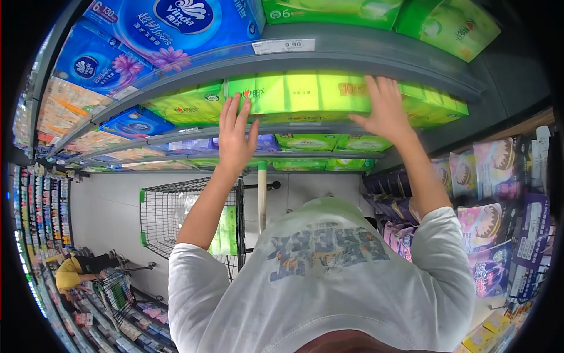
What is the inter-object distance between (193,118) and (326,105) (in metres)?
0.451

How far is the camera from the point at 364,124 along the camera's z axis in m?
0.331

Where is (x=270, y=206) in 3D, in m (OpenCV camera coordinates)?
(-0.120, 0.212, 1.392)

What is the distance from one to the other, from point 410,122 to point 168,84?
0.674 meters

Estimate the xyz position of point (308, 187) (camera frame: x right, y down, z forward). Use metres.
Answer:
(0.188, 0.070, 1.512)

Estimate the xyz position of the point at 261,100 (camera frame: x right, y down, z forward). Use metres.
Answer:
(-0.051, -0.158, 0.340)

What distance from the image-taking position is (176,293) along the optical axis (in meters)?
0.210

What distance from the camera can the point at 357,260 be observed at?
231 mm

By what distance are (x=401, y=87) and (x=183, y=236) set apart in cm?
57.2

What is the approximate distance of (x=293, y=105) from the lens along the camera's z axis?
1.101 ft

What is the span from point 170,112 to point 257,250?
1.646 ft

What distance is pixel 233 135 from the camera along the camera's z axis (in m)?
0.320

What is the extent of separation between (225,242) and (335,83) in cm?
85.3

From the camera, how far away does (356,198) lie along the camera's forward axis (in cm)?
142.2

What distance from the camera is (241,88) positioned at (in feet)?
1.110

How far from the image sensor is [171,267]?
0.862 ft

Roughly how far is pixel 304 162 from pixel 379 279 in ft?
3.354

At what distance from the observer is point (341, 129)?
620 millimetres
